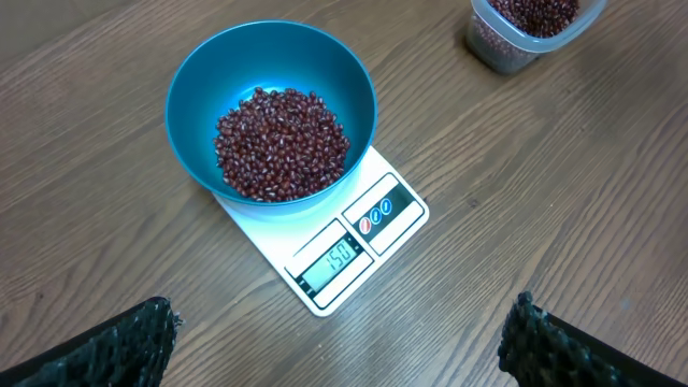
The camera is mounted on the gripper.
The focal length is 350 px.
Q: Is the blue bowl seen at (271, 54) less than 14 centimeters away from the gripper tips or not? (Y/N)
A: N
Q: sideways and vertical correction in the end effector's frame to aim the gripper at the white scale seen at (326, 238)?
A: 1.8 centimeters left, 10.9 centimeters down
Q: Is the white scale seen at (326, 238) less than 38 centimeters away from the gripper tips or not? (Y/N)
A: Y
